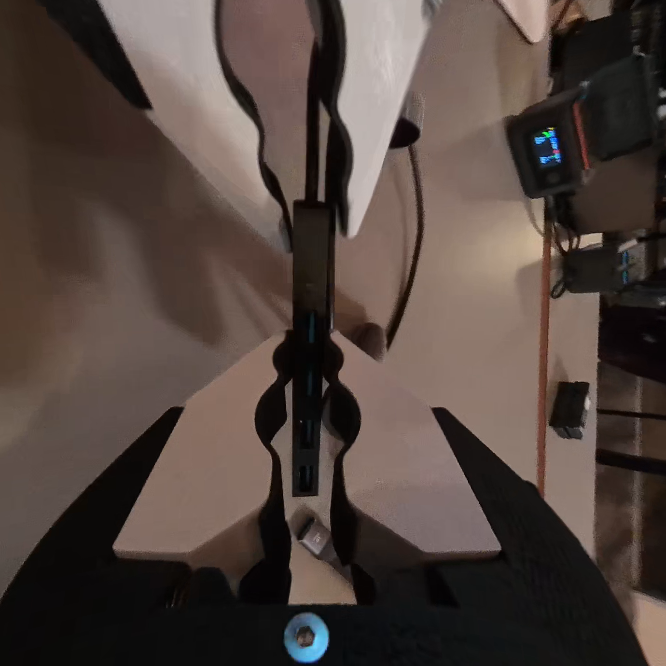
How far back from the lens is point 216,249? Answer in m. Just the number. 0.195
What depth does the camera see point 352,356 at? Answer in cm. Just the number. 11.5
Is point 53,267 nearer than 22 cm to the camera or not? Yes
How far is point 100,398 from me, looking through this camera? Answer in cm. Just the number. 15.6
